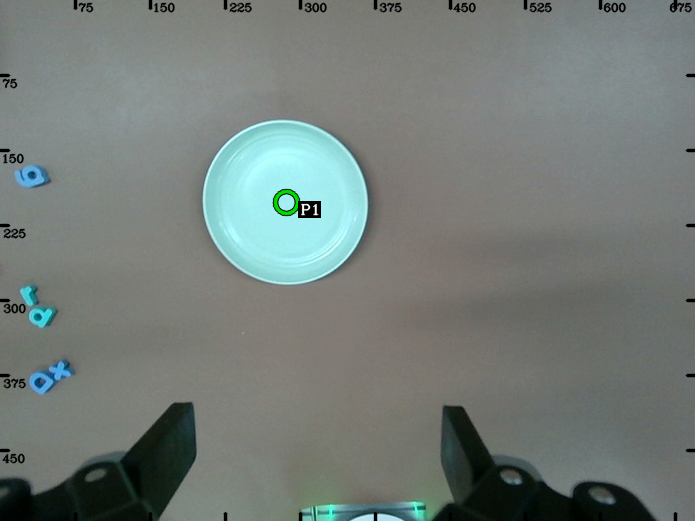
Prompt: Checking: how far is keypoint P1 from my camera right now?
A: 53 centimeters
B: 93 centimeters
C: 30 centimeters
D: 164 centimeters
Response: A: 53 centimeters

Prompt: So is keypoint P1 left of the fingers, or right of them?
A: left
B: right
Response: A: left

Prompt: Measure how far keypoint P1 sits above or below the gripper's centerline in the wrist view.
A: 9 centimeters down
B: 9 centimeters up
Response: B: 9 centimeters up

